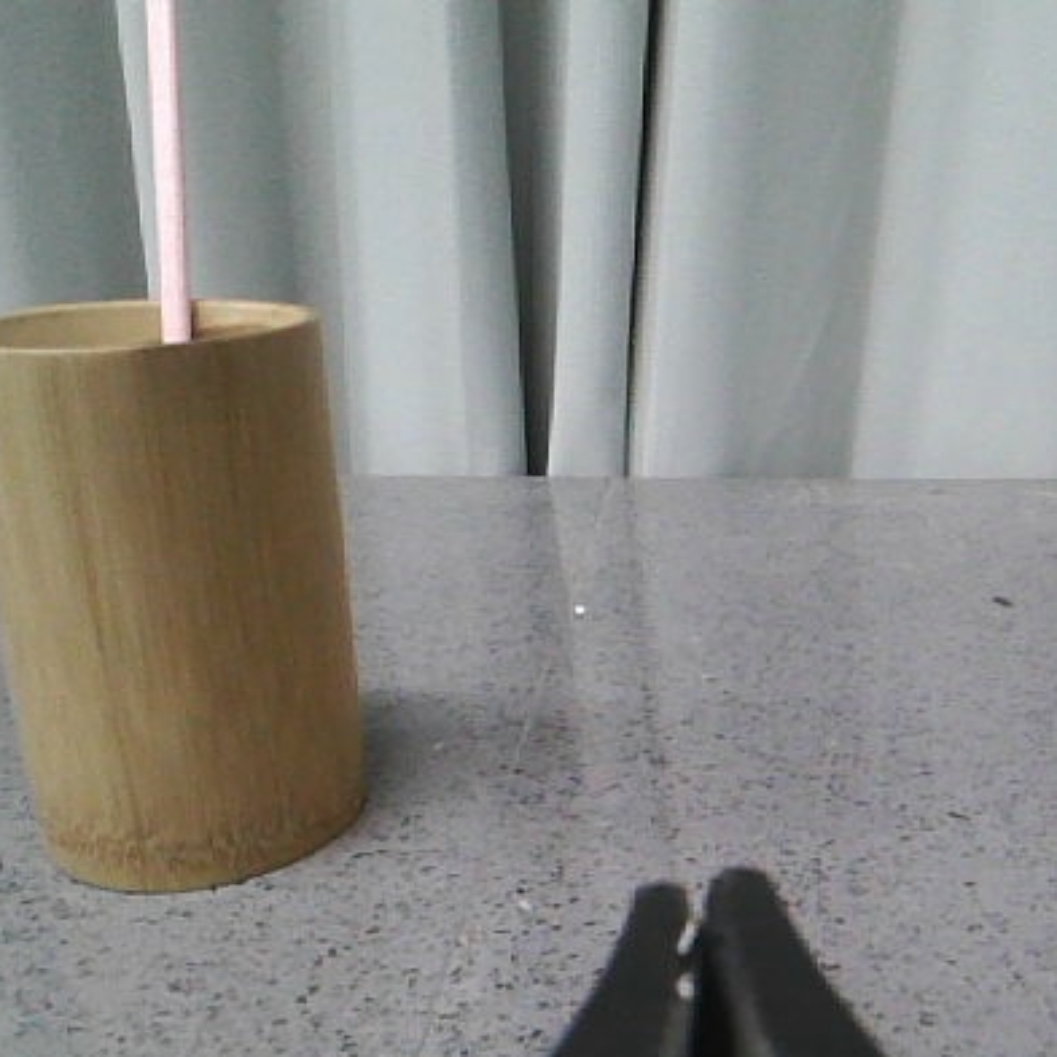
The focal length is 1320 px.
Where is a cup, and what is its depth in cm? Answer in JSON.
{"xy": [149, 477], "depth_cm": 28.0}
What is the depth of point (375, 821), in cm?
34.6
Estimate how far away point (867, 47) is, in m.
0.651
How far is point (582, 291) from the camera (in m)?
0.660
